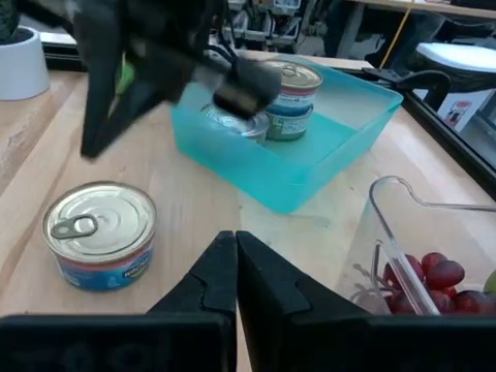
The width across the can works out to 7.3 cm.
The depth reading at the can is 23.4 cm.
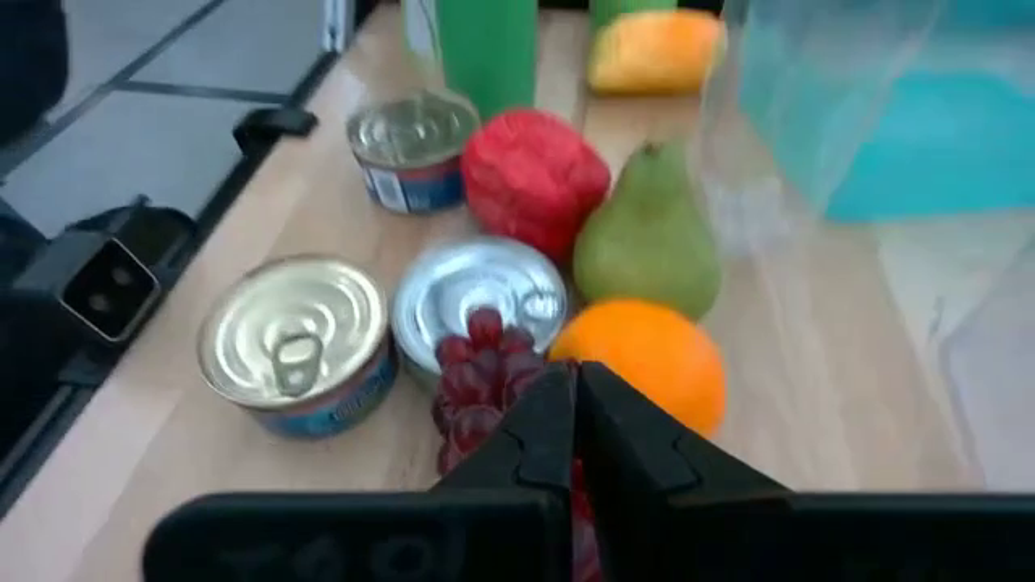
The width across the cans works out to 8.5 cm.
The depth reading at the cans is 23.7 cm.
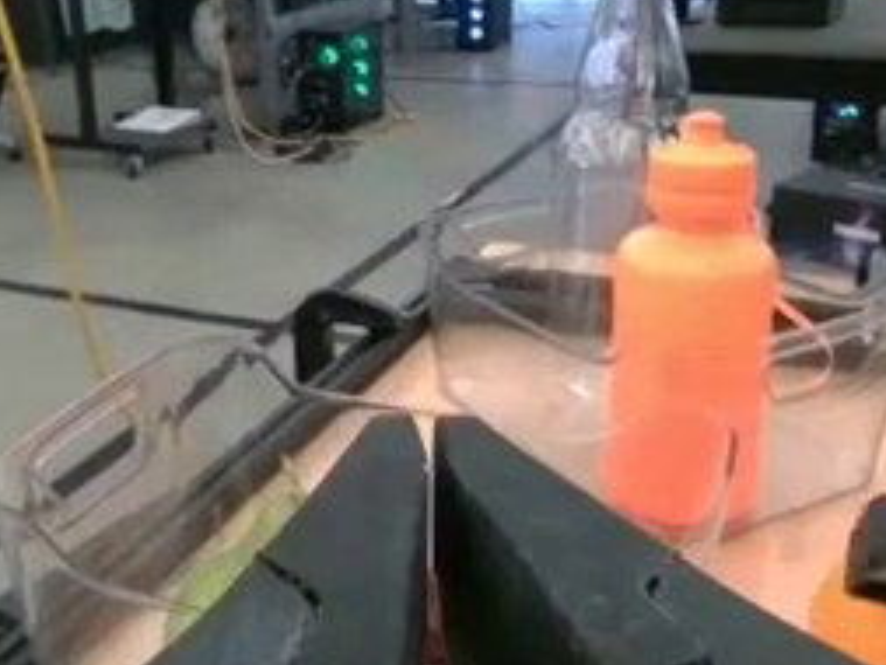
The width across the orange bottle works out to 6.7 cm.
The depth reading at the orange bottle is 50.0 cm.
